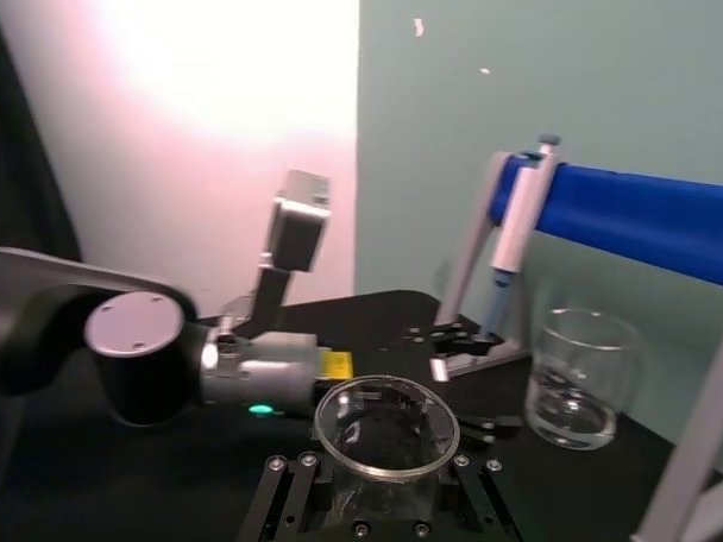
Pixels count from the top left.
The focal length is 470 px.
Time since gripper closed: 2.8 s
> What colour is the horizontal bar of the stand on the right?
The horizontal bar is blue.
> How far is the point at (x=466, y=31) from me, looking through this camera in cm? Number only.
68.4
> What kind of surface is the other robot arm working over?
It is working over a black tabletop.
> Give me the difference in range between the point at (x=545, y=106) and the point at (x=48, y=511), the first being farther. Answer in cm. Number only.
21.0
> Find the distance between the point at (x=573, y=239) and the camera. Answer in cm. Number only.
43.2
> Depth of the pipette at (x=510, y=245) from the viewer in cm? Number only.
46.3
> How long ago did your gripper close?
My gripper closed 2.8 seconds ago.
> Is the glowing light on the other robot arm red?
No, it's green.
